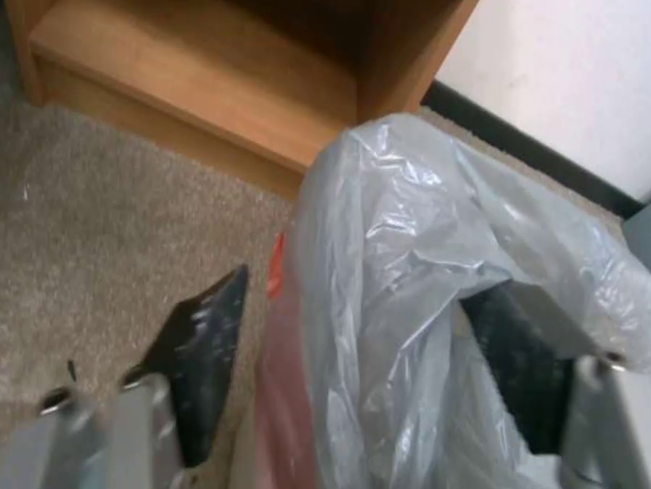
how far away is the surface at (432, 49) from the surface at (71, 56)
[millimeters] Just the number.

404

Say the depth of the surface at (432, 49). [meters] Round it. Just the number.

0.37

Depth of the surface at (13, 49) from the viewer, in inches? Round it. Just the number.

17

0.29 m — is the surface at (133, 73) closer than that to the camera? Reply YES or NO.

NO.

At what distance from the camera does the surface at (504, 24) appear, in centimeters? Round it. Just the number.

53

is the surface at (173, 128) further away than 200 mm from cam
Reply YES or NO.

YES.

